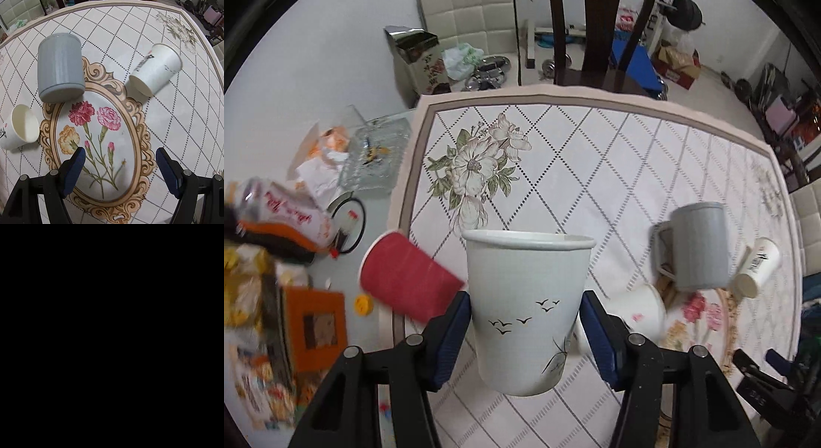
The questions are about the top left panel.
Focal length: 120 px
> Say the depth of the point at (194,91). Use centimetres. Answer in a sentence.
The camera is separated from the point at (194,91) by 23.4 centimetres.
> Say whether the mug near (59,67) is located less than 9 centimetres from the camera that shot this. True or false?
False
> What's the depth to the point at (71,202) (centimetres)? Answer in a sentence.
The estimated depth of the point at (71,202) from the camera is 18.5 centimetres.
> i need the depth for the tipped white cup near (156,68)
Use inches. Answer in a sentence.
The distance between the lens and the tipped white cup near (156,68) is 6.7 inches.
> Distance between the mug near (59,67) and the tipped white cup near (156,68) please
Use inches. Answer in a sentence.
The straight-line distance between the mug near (59,67) and the tipped white cup near (156,68) is 5.8 inches.
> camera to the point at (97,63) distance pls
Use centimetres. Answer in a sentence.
The z-distance from the camera to the point at (97,63) is 22.8 centimetres.
